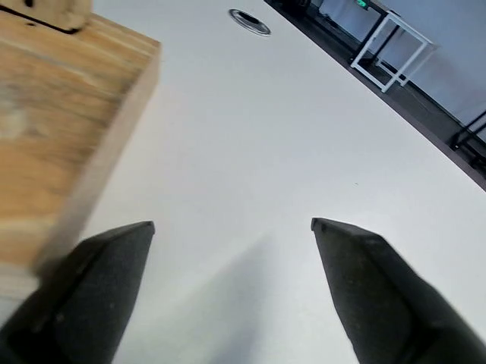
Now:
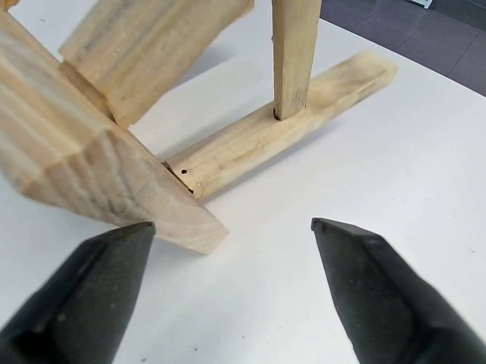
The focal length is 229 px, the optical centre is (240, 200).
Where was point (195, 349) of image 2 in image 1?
out of view
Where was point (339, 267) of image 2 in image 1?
on the gripper
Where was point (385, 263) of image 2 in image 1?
on the gripper
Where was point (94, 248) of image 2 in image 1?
on the gripper
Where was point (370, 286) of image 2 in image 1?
on the gripper
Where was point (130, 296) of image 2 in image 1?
on the gripper
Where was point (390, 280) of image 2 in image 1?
on the gripper
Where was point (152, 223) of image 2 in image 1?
on the gripper
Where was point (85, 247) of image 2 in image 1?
on the gripper
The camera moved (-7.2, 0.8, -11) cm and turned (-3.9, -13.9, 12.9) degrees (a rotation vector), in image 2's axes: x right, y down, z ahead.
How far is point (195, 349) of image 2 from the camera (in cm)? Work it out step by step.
Match in image 1: out of view, so can't triangulate
Depth by eye ~ 15.2 cm
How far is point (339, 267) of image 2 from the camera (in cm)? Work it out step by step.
Match in image 1: it moves with the camera, so can't triangulate
Depth by eye ~ 8.0 cm
